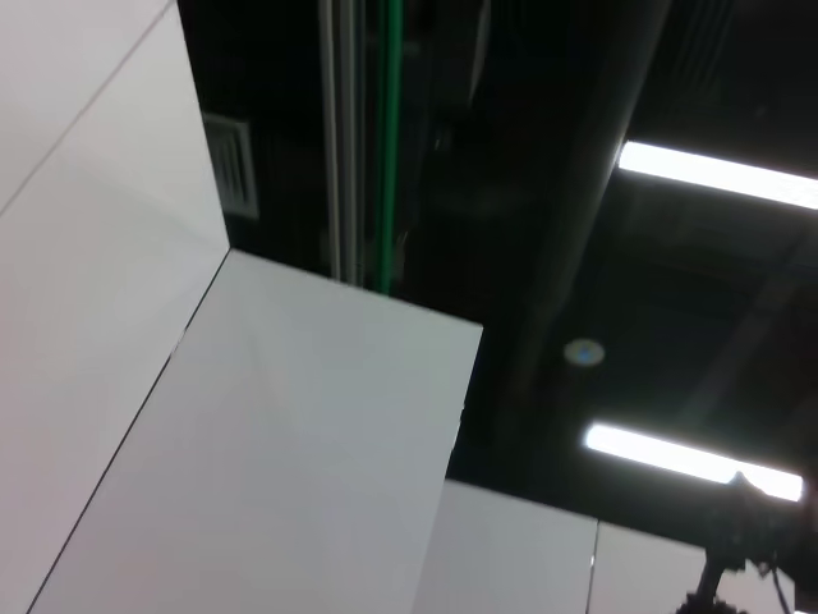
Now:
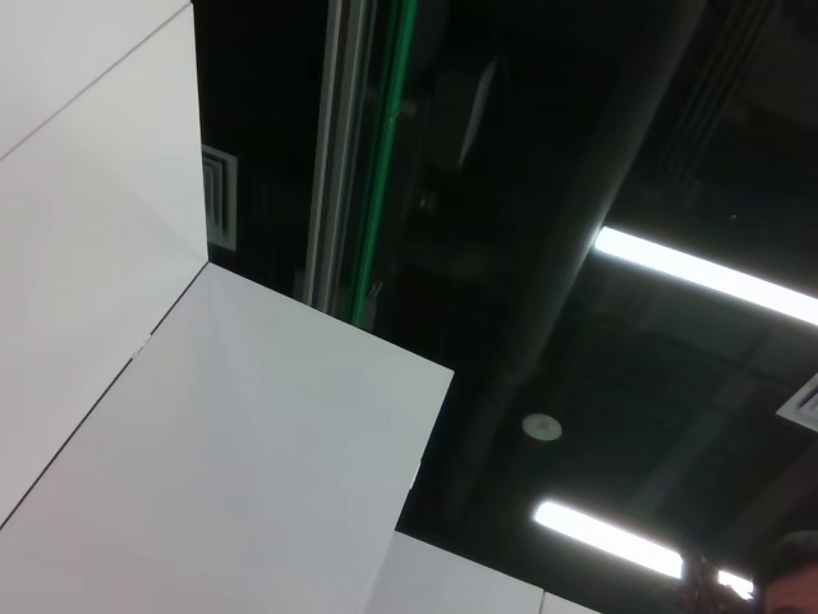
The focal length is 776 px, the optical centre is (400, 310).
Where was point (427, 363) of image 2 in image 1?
[455, 323]
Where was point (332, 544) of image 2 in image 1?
[382, 513]
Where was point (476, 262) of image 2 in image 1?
[498, 198]
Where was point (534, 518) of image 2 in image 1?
[584, 443]
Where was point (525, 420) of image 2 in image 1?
[567, 347]
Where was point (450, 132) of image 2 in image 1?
[456, 69]
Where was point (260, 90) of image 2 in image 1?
[259, 51]
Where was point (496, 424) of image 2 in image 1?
[537, 354]
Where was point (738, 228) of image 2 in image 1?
[763, 129]
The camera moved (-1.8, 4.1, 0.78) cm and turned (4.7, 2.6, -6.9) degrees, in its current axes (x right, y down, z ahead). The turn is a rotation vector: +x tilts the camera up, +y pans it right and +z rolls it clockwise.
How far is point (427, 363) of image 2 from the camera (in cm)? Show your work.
In image 1: (455, 323)
Lens distortion: small
Corrected for the turn = (455, 323) rotated by (-4.7, -2.6, 6.9) degrees = (414, 391)
Parallax in y = 391 - 363 = 28 px
Pixels from centre = 391 - 310 = 81 px
Depth = (focal length * move down - pixels from centre * move ahead) / parallax = (776 * 4.1 - 81 * 0.78) / 28 = (3181.6 - 63.18) / 28 = 3118.42 / 28 = 111.4 cm
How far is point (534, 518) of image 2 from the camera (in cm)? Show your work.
In image 1: (584, 443)
Lens distortion: small
Corrected for the turn = (584, 443) rotated by (-4.7, -2.6, 6.9) degrees = (529, 527)
Parallax in y = 527 - 518 = 9 px, too small to triangulate
Estimated depth ~ 417.5 cm
